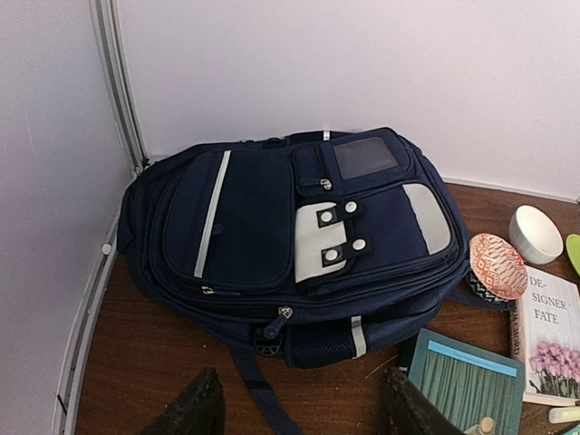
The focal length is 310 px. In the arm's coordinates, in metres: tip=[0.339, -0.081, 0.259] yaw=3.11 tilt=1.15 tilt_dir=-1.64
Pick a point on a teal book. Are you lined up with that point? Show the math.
Teal book: at (474, 384)
Going straight down, the gripper lands at: (276, 429)
Offset right in the picture ≈ 0.227 m
Offset up in the picture ≈ 0.030 m
Picture right, in the arm's axes = (cos(yaw), sin(yaw)) = (cos(3.11), sin(3.11)) = (-1.000, 0.032)
Picture up, in the arm's axes = (-sin(yaw), cos(yaw)) = (-0.032, -1.000)
Move = offset right × picture right + offset up × picture up = 0.227 × (-1.000, 0.032) + 0.030 × (-0.032, -1.000) = (-0.228, -0.023) m
Goal = tip + move = (0.339, -0.081) + (-0.228, -0.023) = (0.111, -0.104) m
Distance to move = √((-0.228)² + (-0.023)²) = 0.229 m
Lined up (within 0.02 m)? 0.229 ≥ 0.02, so no
